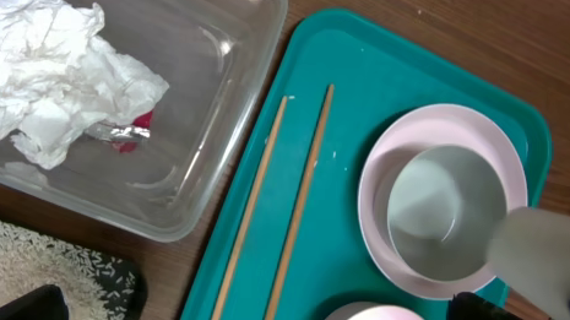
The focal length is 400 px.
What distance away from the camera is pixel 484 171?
1.229 feet

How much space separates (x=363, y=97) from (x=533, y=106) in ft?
0.675

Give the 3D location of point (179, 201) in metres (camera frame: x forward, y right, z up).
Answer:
(0.336, -0.091, -0.036)

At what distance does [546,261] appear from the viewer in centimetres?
26.8

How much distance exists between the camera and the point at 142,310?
0.325 m

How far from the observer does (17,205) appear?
0.999 ft

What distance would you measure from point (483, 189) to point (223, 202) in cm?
24.4

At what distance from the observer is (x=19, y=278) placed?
0.296m

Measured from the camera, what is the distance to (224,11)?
34.5cm

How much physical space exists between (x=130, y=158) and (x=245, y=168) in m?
0.097

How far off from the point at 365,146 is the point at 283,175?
8.6 cm

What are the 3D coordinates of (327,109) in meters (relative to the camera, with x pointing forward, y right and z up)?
(0.375, 0.039, 0.047)

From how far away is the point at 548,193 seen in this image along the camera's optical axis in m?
0.452

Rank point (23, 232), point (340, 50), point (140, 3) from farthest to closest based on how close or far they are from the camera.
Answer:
point (340, 50), point (140, 3), point (23, 232)

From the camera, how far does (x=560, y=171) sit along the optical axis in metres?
0.459

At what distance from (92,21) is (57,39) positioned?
28 millimetres

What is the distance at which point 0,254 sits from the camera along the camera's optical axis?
294mm

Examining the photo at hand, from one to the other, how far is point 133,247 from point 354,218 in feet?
0.666

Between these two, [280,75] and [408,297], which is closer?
[280,75]

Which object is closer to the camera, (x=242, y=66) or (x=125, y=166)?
(x=125, y=166)

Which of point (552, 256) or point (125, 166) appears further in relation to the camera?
point (125, 166)

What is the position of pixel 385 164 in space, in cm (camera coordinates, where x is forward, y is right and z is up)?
(38.3, 9.4, -0.5)

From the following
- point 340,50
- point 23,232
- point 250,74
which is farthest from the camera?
point 340,50
